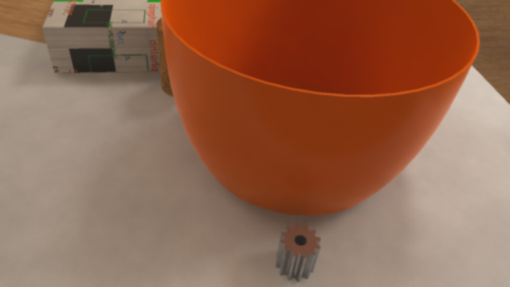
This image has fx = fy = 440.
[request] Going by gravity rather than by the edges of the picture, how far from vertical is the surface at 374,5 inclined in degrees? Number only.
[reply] 3
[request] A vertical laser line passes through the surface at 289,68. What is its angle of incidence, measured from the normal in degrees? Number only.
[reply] 68
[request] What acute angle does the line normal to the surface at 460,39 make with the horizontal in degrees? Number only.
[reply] 1
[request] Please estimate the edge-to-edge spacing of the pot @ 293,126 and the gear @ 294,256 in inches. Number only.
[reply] 0.6
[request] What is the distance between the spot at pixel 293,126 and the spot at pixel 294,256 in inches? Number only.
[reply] 2.8
